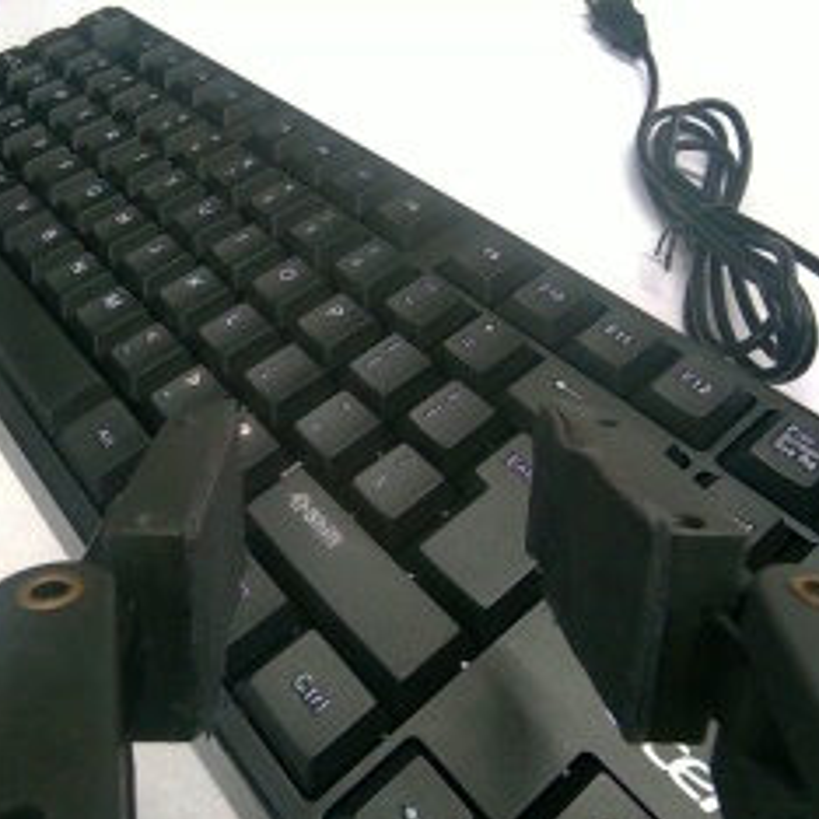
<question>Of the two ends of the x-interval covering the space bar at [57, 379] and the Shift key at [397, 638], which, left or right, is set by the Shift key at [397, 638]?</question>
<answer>Right</answer>
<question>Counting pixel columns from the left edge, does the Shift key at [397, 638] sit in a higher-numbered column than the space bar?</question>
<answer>Yes</answer>
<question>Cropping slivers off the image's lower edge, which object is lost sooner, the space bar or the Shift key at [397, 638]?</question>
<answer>The Shift key</answer>
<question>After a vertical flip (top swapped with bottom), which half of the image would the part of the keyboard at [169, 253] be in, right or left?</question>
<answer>Left</answer>
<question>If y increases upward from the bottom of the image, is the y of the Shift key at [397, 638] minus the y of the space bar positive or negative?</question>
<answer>Negative</answer>
